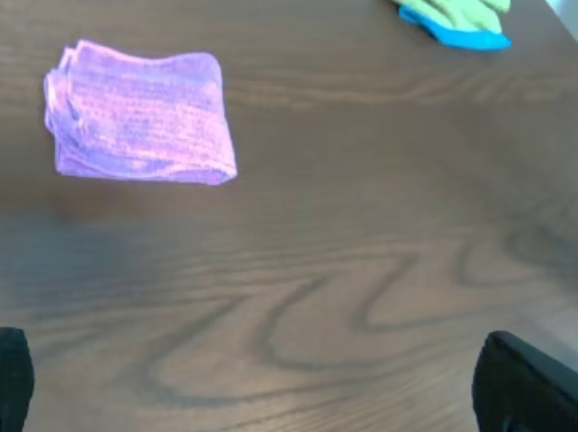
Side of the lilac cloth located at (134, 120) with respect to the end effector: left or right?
I'm going with left.
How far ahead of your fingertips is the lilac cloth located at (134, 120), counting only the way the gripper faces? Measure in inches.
12.2 inches along the approach axis.
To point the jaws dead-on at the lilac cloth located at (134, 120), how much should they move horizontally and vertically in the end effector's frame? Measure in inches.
You'd move 3.4 inches left and 2.8 inches down.
